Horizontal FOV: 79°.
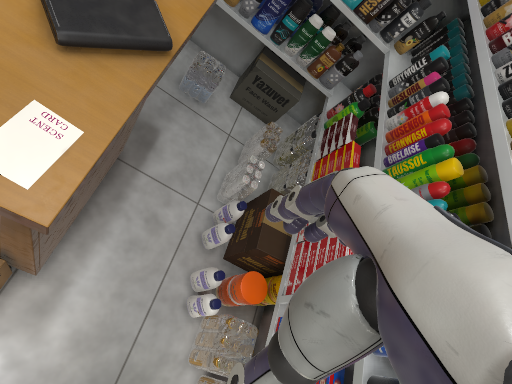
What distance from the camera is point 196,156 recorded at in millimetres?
1345

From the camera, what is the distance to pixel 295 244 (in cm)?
101.3

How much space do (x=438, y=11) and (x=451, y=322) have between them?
1.448m

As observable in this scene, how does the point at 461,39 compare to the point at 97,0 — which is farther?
the point at 461,39

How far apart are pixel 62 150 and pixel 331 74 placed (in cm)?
119.2

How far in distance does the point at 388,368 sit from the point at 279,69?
1.258m

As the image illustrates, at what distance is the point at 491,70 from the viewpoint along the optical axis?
70.1cm

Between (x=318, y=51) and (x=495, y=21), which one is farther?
(x=318, y=51)

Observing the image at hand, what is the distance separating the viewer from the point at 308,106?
1683 millimetres

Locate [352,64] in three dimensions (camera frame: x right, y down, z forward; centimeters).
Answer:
(38.8, -51.3, 125.0)

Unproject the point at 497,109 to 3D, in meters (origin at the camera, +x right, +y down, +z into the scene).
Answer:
(0.493, -0.169, 0.635)

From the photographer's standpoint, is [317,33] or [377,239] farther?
[317,33]

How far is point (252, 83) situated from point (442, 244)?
147.3cm

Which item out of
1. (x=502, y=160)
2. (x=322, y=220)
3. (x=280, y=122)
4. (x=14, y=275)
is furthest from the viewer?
(x=280, y=122)

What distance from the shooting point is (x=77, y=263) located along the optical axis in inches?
38.40

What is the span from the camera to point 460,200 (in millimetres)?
743

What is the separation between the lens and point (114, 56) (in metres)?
0.425

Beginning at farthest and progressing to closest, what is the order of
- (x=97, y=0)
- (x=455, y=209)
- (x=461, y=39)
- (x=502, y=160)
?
1. (x=461, y=39)
2. (x=455, y=209)
3. (x=502, y=160)
4. (x=97, y=0)

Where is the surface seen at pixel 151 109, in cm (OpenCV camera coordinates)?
(-43.8, -34.6, 130.3)

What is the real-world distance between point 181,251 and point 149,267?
13.0cm

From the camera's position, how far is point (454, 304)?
6.7 cm

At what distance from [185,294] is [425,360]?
1147 millimetres

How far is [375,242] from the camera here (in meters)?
0.095
